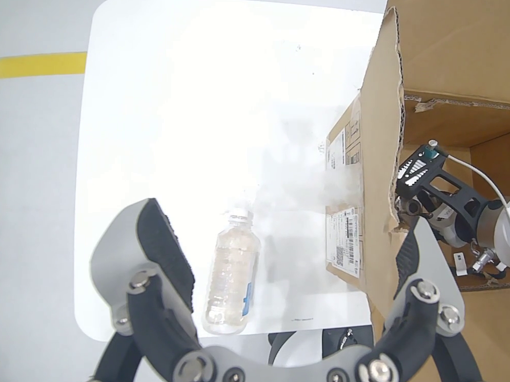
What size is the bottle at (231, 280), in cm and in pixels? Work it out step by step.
Physical size: about 18.8 cm
Edge pixels: (223, 334), (243, 208)
Size in the image = sqrt((243 - 223)^2 + (334 - 208)^2) = 128 px
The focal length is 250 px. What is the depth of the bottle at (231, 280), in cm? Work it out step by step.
Depth = focal length * physical size / size in the image = 250 * 18.8 / 128 = 36.7 cm
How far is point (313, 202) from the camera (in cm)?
43.1
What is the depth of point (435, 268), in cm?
9.5
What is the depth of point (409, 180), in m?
0.29
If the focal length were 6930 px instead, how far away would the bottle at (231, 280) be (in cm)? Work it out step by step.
Depth = focal length * physical size / size in the image = 6930 * 18.8 / 128 = 1017.8 cm
